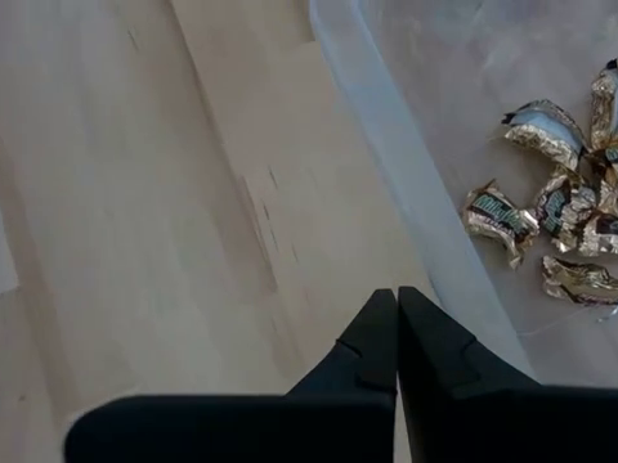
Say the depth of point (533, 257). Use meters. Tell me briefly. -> Around 0.227 m.
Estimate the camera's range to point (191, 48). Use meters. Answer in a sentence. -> That's 0.272 m.
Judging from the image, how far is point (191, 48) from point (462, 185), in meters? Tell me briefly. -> Around 0.190 m.
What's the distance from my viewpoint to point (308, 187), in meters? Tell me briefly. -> About 0.248 m from the camera.
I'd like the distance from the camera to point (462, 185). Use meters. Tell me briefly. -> 0.238 m, roughly.
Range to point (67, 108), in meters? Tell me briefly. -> Somewhere near 0.274 m.
